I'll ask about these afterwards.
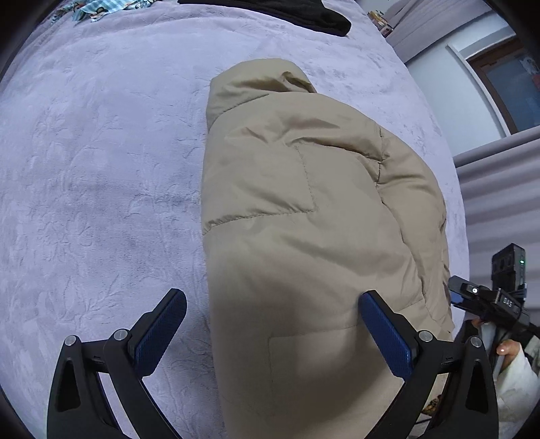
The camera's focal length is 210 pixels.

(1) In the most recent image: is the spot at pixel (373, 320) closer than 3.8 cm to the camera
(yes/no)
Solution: no
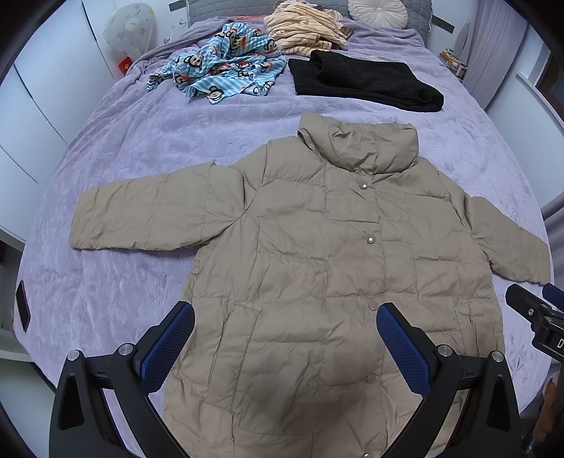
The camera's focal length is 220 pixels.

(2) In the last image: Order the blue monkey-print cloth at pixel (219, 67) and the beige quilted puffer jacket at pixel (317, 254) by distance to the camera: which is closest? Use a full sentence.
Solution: Of the beige quilted puffer jacket at pixel (317, 254) and the blue monkey-print cloth at pixel (219, 67), the one nearer the lens is the beige quilted puffer jacket.
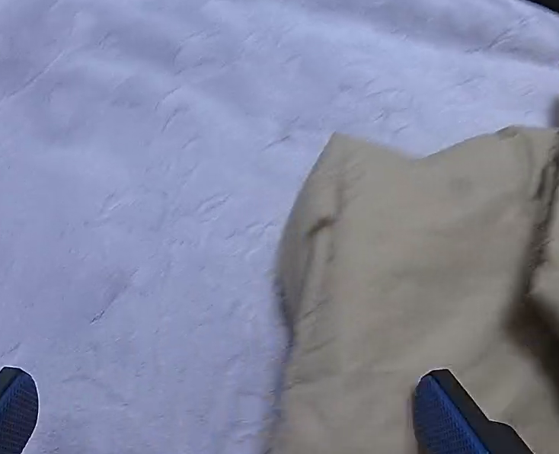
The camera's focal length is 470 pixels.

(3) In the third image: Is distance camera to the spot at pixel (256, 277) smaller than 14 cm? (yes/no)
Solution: no
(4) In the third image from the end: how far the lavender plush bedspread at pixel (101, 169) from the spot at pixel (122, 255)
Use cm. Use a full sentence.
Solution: The real-world distance between the lavender plush bedspread at pixel (101, 169) and the spot at pixel (122, 255) is approximately 9.6 cm.
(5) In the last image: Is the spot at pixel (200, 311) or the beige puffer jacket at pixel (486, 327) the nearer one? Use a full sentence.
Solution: Looking at the spot at pixel (200, 311) and the beige puffer jacket at pixel (486, 327), the camera sits closer to the beige puffer jacket at pixel (486, 327).
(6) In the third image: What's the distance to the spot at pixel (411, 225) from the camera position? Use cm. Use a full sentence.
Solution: Relative to the camera, the spot at pixel (411, 225) sits at a depth of 17.3 cm.
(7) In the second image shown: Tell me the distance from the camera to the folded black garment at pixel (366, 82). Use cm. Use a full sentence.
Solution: The distance from the camera to the folded black garment at pixel (366, 82) is 49.5 cm.
